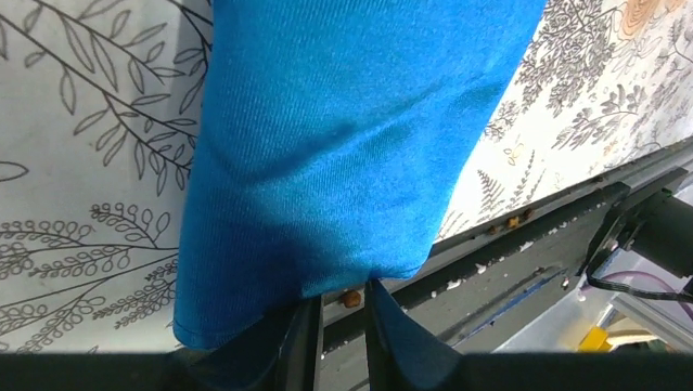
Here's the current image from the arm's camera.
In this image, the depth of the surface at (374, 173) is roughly 4.6 inches.
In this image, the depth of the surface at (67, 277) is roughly 3.6 inches.
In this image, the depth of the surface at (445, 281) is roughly 9.2 inches.
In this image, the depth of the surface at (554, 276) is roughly 14.5 inches.
